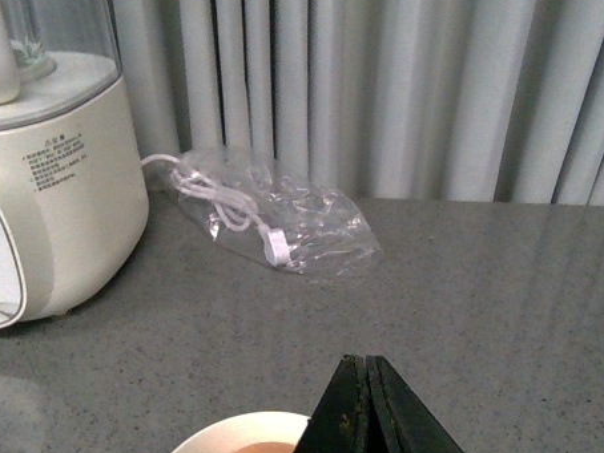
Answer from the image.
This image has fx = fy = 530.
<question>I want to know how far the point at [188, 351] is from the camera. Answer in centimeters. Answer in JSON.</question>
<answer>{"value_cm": 40}</answer>
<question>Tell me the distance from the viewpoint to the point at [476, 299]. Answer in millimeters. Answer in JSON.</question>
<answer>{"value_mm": 459}</answer>
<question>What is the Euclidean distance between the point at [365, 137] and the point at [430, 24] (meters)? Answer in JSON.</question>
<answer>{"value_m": 0.15}</answer>
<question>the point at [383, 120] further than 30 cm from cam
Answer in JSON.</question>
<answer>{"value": true}</answer>
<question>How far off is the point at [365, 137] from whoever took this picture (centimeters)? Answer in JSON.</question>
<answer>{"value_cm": 63}</answer>
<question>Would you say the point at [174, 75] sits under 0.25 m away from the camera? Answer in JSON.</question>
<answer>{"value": false}</answer>
